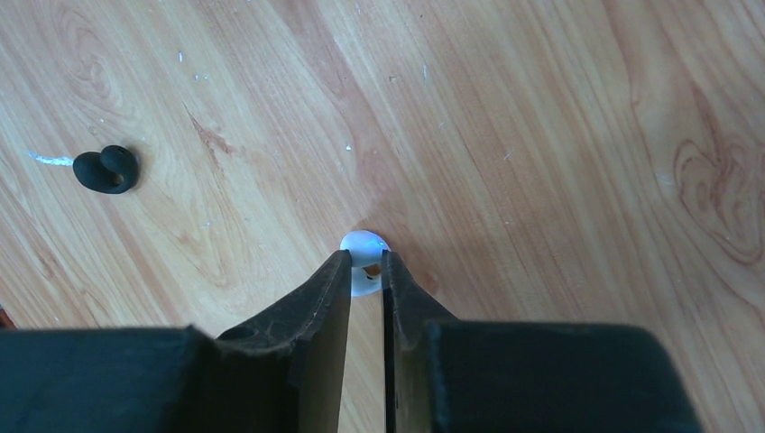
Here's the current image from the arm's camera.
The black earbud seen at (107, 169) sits 7 inches from the camera.
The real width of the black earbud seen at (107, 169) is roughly 1 inch.
